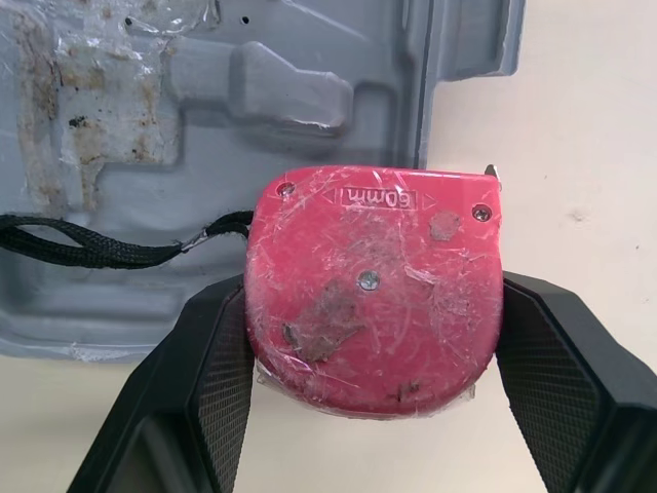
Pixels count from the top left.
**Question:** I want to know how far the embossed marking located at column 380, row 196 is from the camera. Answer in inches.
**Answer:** Depth: 3.5in.

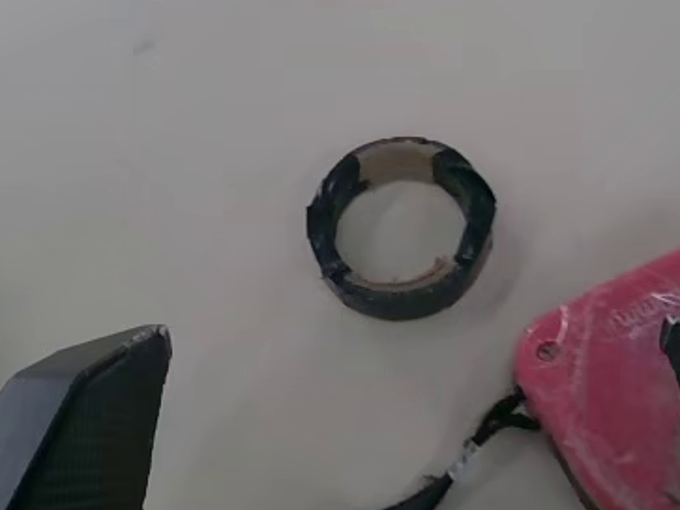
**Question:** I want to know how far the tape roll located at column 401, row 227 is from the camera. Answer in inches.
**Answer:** Depth: 7.1in.

